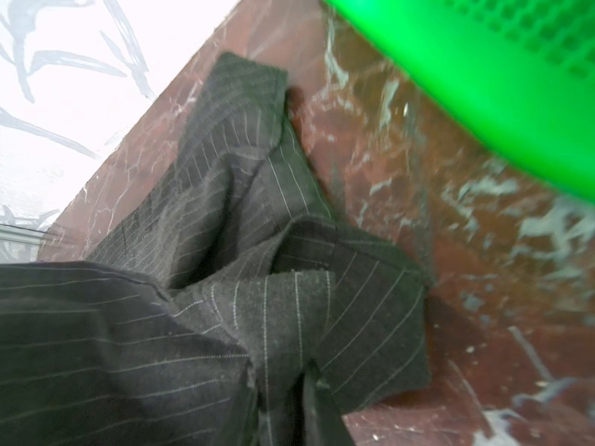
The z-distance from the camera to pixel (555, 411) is 104mm.
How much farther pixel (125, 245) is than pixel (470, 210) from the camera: 176mm.
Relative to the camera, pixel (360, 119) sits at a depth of 182mm.
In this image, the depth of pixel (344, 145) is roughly 184mm.
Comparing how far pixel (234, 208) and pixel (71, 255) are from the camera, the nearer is pixel (234, 208).
